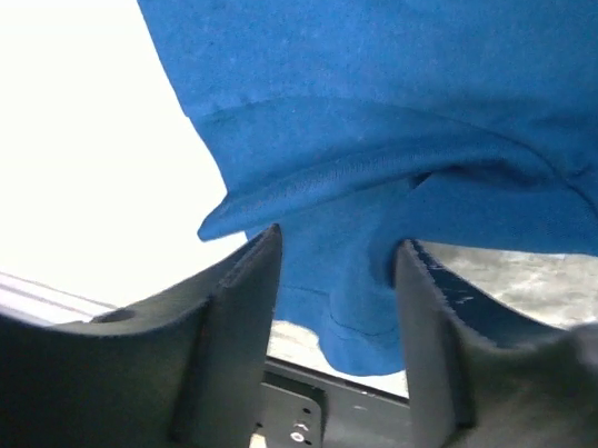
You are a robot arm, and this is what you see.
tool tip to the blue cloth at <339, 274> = 8.6 cm
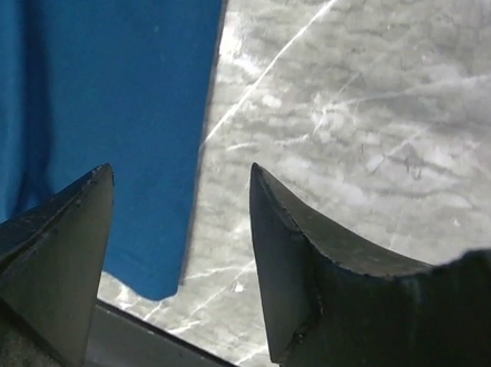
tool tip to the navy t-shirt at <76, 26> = 13.3 cm
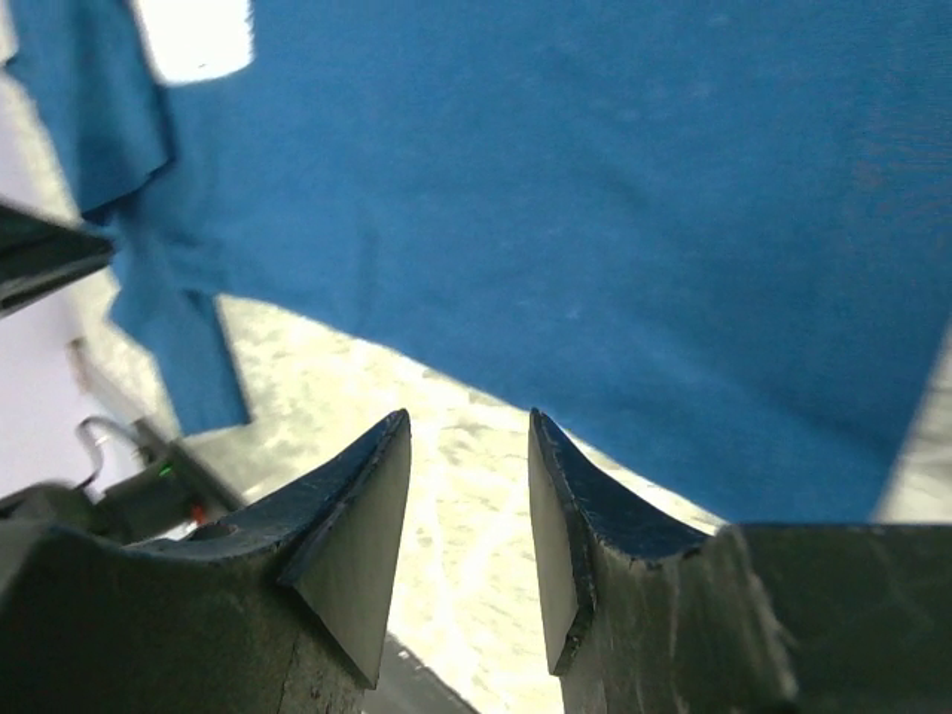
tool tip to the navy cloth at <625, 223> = 7.4 cm
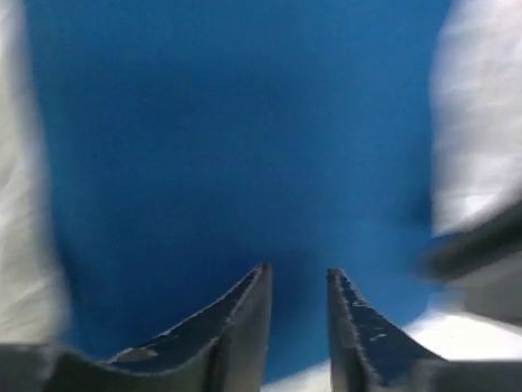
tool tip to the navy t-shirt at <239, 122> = 8.9 cm
